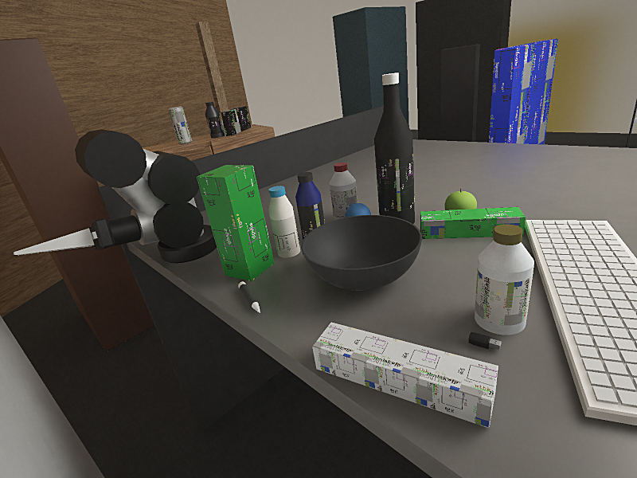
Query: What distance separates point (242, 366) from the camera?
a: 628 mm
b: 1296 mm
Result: b
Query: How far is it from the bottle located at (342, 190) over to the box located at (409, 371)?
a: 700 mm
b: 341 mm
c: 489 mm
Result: c
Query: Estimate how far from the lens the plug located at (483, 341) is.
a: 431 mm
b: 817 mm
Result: a
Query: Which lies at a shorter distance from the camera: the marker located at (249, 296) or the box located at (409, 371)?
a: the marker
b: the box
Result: b
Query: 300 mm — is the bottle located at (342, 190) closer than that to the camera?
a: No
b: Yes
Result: a
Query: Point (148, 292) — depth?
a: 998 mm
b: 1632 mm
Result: a
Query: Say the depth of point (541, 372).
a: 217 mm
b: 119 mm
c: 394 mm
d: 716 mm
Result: c
